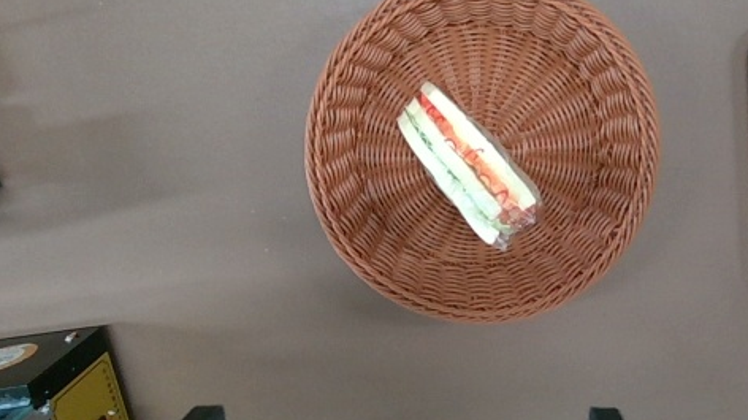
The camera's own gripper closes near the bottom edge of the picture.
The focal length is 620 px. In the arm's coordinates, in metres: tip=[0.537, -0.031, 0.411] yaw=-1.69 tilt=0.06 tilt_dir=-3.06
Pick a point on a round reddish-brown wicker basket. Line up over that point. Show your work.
Round reddish-brown wicker basket: pixel (519, 49)
Going straight down, the gripper lands at: (436, 183)
Offset right in the picture ≈ 0.073 m
Offset up in the picture ≈ 0.113 m
Picture right, in the arm's axes = (cos(yaw), sin(yaw)) = (cos(-1.69), sin(-1.69)) = (-0.119, -0.993)
Picture up, in the arm's axes = (-sin(yaw), cos(yaw)) = (0.993, -0.119)
Move = offset right · picture right + offset up · picture up = 0.073 · (-0.119, -0.993) + 0.113 · (0.993, -0.119) = (0.104, -0.086) m
New position = tip + move = (0.537, -0.031) + (0.104, -0.086) = (0.641, -0.117) m
Distance to move = √(0.104² + (-0.086)²) = 0.135 m
Lined up before the move (within 0.02 m)? 0.135 ≥ 0.02, so no
